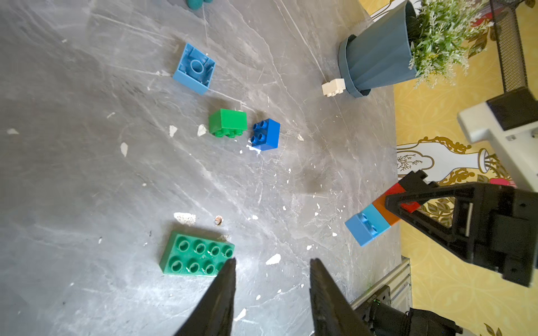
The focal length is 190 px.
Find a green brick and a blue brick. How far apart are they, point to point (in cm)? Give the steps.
Green brick: pixel (193, 256), depth ~ 17.8 cm
Blue brick: pixel (195, 70), depth ~ 19.7 cm
Offset in the image plane ~ 17.3 cm
Depth offset = 19.7 - 17.8 = 1.9 cm
Straight-line distance = sqrt(offset in the image plane**2 + depth offset**2) = sqrt(17.3**2 + 1.9**2) = 17.4 cm
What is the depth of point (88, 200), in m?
0.147
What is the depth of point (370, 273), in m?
0.450
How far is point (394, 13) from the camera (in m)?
0.344
